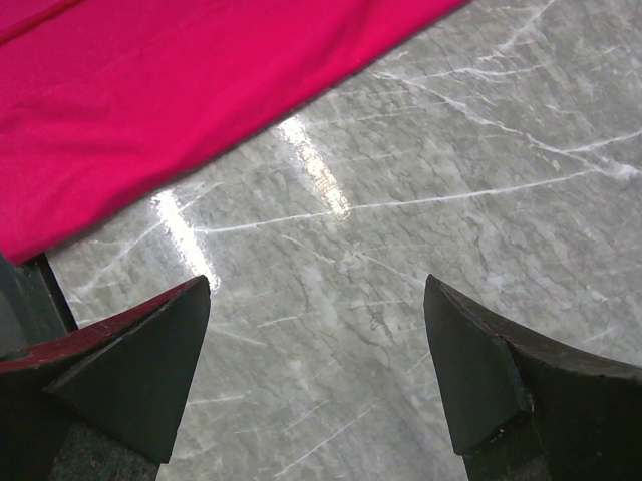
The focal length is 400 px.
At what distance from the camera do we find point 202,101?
0.315 meters

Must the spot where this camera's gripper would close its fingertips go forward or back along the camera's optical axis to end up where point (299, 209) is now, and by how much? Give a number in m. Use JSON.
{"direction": "forward", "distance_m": 0.160}

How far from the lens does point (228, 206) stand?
0.310m

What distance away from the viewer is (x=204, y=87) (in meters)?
0.317

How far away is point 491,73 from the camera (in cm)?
32.7

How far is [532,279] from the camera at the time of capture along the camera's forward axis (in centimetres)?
30.0

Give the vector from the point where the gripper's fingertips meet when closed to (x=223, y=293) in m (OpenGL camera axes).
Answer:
(-0.075, -0.023, -0.151)

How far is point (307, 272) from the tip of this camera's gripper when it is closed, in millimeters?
153

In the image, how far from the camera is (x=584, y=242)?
0.997ft

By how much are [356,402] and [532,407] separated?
0.236 metres

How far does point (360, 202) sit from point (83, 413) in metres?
0.254

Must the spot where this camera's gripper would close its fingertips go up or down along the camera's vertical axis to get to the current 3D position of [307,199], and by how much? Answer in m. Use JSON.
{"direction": "up", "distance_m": 0.049}

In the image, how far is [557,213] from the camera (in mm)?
307

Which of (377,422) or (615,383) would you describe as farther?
(377,422)

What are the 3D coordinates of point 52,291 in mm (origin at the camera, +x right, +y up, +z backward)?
(-213, -41, -301)

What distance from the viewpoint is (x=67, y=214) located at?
296 millimetres

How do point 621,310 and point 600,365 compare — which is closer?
point 600,365

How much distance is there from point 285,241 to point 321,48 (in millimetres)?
160

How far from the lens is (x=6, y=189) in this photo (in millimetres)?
301

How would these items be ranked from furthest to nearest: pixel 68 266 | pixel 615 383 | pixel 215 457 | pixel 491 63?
pixel 491 63 > pixel 68 266 > pixel 215 457 > pixel 615 383

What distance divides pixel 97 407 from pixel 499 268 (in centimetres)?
28.5

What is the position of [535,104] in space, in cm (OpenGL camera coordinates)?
(17.0, 11.0, -32.2)

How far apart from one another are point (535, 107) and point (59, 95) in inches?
15.34

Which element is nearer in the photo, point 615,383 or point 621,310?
point 615,383

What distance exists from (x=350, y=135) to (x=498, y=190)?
4.93 inches

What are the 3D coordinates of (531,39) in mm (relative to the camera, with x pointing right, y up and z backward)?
(172, 169, -331)

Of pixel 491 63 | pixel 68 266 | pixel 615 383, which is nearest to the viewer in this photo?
pixel 615 383
